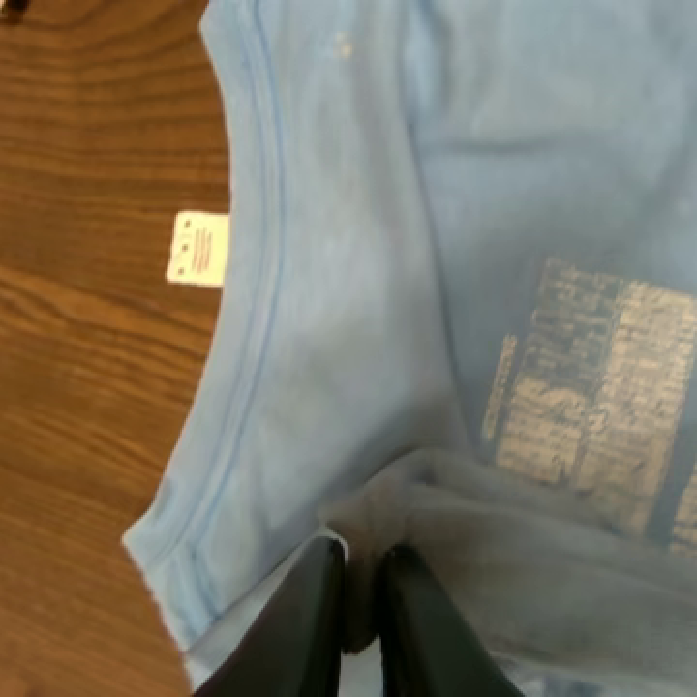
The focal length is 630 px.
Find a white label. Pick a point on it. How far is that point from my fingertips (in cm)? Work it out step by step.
Where the fingertips would meet: at (360, 572), depth ~ 9.5 cm
White label: at (202, 229), depth ~ 23.0 cm
Ahead = object depth - fingertip depth = 23.0 - 9.5 = 13.5 cm
Right of the fingertips ~ -5.9 cm
Down from the fingertips ~ -7.8 cm
Distance = sqrt(ahead**2 + right**2 + down**2) = sqrt(13.5**2 + (-5.9)**2 + (-7.8)**2) = 16.7 cm
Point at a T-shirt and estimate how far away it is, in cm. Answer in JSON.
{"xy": [606, 270], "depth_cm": 19.4}
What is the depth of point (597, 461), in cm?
19.5
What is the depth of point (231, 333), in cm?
22.8
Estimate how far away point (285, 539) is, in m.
0.221
